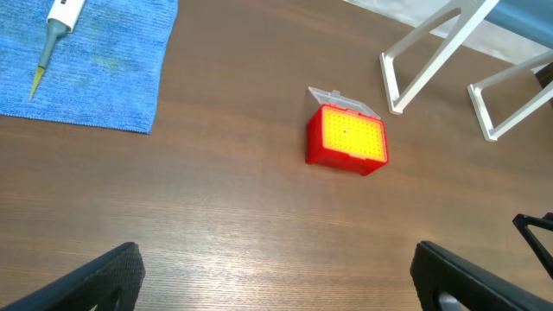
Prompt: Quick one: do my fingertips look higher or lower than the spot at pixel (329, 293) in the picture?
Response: higher

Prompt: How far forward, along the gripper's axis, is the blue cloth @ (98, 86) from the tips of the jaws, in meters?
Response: approx. 0.320 metres

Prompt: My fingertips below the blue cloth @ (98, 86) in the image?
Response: yes

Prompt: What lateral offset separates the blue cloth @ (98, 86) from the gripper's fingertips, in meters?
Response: 0.271 metres left

